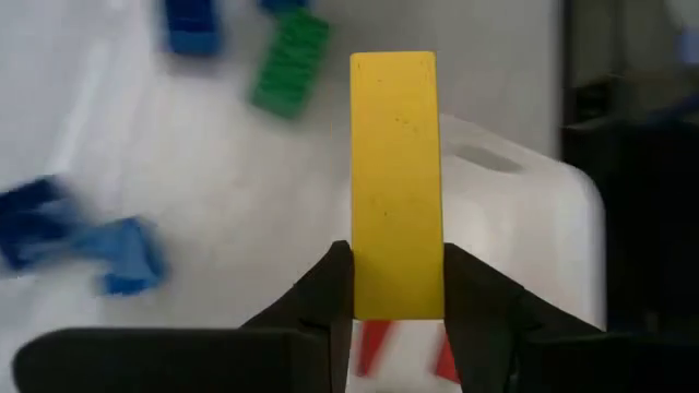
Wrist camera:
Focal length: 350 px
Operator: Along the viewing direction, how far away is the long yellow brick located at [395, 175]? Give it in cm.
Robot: 9.6 centimeters
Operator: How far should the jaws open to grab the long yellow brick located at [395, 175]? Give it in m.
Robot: 0.024 meters
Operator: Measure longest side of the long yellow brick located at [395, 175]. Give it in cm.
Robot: 7.4 centimeters
